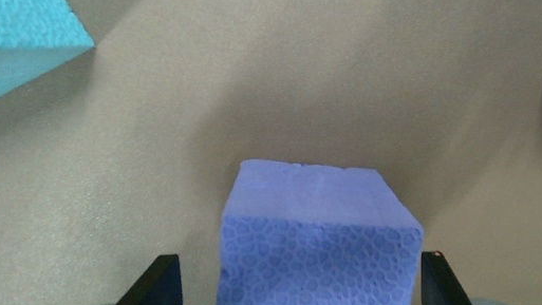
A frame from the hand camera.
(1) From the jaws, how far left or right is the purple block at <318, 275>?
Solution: Right 7 mm.
